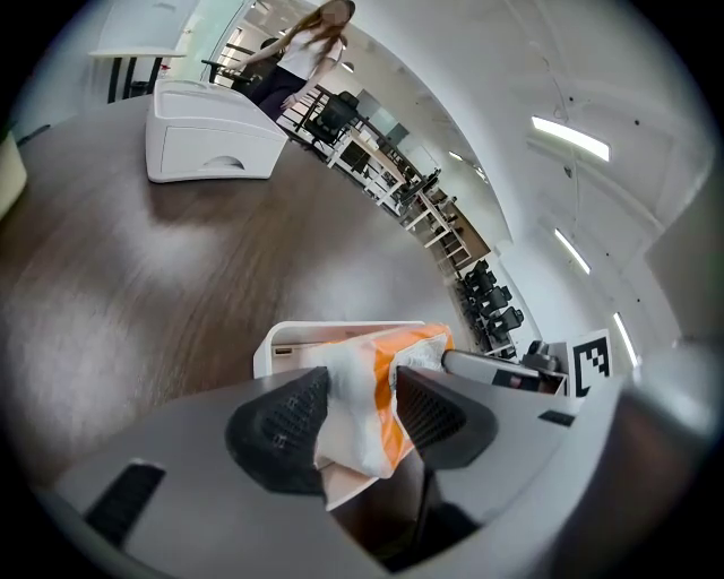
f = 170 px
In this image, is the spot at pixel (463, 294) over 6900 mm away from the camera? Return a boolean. false
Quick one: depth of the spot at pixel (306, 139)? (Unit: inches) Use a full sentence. The spot at pixel (306, 139) sits 87.8 in from the camera.
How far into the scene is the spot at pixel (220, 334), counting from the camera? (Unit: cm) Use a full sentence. The spot at pixel (220, 334) is at a depth of 11.6 cm.
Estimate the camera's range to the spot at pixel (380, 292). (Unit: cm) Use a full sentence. From the lens, the spot at pixel (380, 292) is about 31.6 cm away.
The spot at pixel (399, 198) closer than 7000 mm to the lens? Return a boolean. true
